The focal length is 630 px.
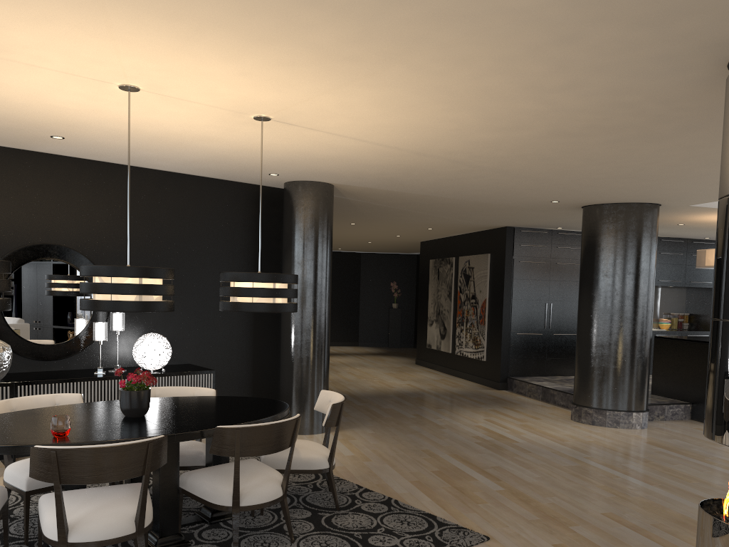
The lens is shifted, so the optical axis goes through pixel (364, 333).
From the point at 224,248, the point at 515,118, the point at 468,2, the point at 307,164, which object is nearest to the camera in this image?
the point at 468,2

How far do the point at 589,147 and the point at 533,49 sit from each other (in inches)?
83.4

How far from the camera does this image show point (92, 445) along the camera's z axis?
2.99 m

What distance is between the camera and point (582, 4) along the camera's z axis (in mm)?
2504

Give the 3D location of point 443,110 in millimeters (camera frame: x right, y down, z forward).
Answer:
(504, -1419, 3987)

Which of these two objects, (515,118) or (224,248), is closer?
(515,118)

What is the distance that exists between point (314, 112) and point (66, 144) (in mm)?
2487

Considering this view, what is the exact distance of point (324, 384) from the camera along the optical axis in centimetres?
694

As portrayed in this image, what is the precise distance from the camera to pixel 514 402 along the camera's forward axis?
9.36 meters

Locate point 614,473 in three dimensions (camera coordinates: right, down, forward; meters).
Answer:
(2.26, 1.26, 5.70)

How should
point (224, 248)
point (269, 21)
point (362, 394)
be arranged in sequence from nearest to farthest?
point (269, 21), point (224, 248), point (362, 394)

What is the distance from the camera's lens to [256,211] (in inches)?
276

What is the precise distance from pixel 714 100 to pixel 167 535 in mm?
4096

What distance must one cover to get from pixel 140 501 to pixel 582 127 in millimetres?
3641

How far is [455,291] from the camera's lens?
12.2 meters

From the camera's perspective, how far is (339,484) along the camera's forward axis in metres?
5.06

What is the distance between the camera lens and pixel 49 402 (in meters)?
4.31

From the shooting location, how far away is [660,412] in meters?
8.25

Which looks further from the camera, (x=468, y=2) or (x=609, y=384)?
(x=609, y=384)

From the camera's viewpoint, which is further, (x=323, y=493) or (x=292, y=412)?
(x=292, y=412)

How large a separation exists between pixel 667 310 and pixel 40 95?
457 inches

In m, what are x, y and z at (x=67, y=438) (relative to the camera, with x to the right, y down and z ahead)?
(-1.54, 0.54, 3.25)

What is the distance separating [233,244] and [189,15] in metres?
4.24
